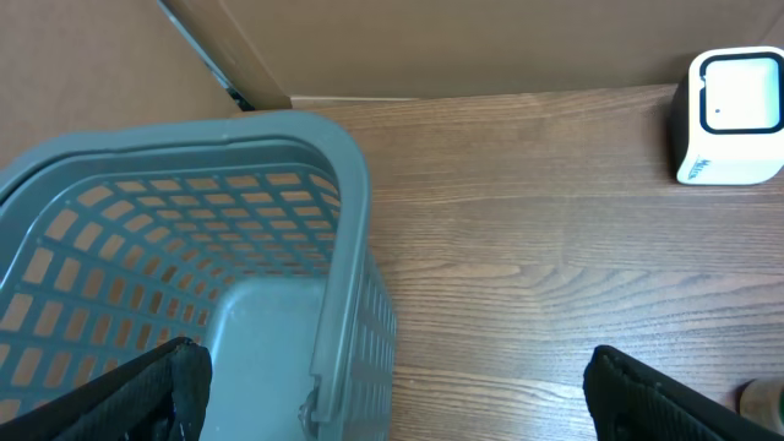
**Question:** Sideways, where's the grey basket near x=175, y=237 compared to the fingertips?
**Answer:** Left 216 millimetres

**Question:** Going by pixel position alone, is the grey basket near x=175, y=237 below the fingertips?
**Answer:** No

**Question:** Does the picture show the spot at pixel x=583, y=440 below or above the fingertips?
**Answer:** Below

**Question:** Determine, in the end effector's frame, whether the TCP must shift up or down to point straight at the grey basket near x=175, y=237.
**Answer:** Down

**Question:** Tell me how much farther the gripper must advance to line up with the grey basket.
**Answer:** Approx. 274 millimetres

